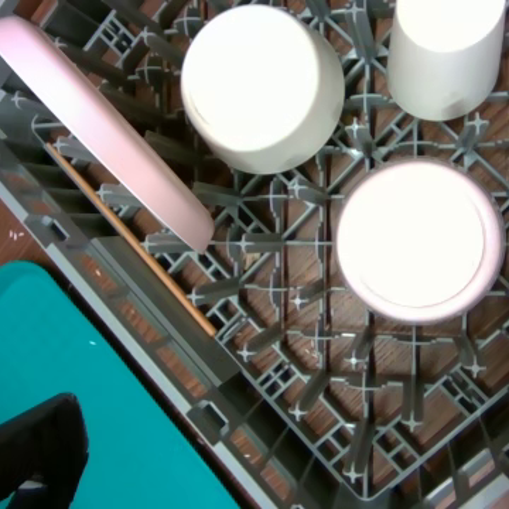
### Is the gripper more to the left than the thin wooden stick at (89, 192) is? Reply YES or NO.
NO.

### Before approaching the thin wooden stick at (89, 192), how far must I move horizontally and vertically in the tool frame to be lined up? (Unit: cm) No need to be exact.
20cm left, 5cm down.

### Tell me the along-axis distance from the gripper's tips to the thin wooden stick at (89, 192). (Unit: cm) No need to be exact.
33cm.

